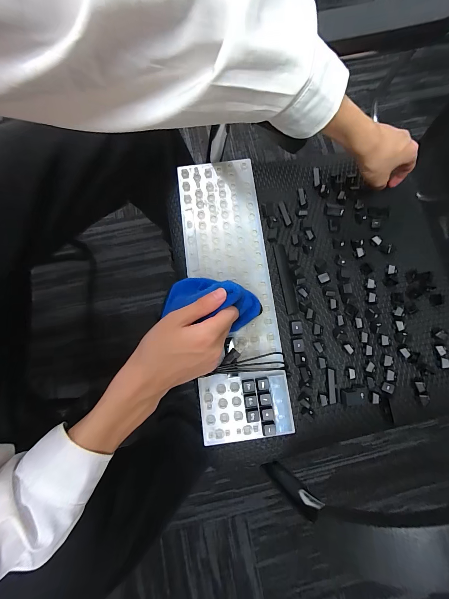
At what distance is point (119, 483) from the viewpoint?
362mm

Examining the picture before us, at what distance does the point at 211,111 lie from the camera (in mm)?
225

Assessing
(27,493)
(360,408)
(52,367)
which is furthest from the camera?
(52,367)

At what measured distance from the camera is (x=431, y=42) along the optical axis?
0.296 m

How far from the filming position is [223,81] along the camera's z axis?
0.655 feet

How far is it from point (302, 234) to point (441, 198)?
797 mm

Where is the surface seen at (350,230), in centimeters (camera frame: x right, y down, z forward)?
(22.1, -12.0, 44.1)

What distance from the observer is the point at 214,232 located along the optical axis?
0.417 m

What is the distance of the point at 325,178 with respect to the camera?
44.5 centimetres

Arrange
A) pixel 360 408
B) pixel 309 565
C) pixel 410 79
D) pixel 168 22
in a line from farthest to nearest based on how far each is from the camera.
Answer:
pixel 410 79 → pixel 309 565 → pixel 360 408 → pixel 168 22

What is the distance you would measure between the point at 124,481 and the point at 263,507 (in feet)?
1.928

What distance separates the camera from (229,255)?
0.408 m

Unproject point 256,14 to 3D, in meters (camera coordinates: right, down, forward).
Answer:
(0.023, -0.202, 0.183)

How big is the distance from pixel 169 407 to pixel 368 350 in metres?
0.589

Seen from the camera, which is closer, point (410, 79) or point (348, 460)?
point (348, 460)

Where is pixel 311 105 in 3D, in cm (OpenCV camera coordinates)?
(8.4, -18.4, 24.3)

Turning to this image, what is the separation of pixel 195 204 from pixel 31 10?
287 mm

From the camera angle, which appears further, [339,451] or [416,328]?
[339,451]

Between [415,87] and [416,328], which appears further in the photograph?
[415,87]

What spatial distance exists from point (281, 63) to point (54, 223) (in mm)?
361

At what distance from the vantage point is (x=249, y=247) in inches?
16.01

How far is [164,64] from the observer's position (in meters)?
0.194

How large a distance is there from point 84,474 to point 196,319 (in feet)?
0.585
